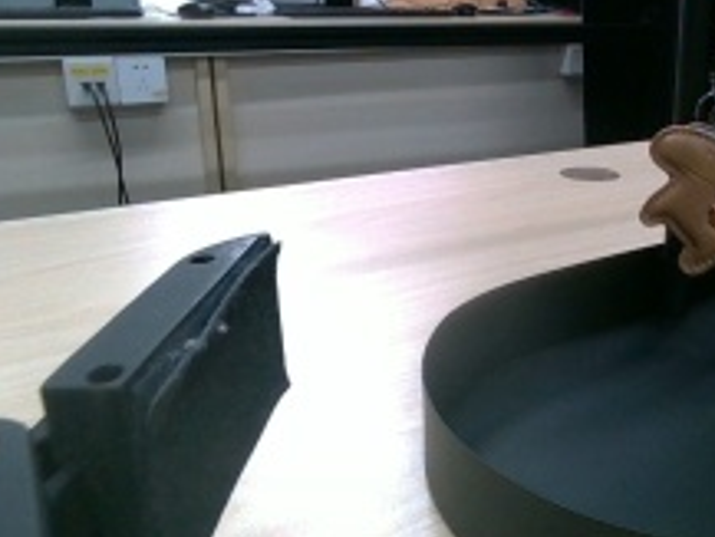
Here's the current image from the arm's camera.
Using depth, how far is the surface at column 584, row 528 from the brown figurine keychain at pixel column 696, row 192?

Approx. 5.7 inches

Tell me how far into the scene the surface at column 568, row 156 sits, measured from the camera.

Approx. 24.3 inches

What's the camera depth reading for the brown figurine keychain at pixel column 696, row 192?

Approx. 9.5 inches

how much further back is the surface at column 100, row 87 compared to the surface at column 703, row 140

Approx. 44.7 inches

Does the surface at column 700, row 456 lie farther from the camera than the surface at column 334, row 400? Write 1 for yes and 0 for no.

0

is the surface at column 584, row 528 behind the surface at column 397, row 469 depth-wise
Write 1 for yes and 0 for no.

0

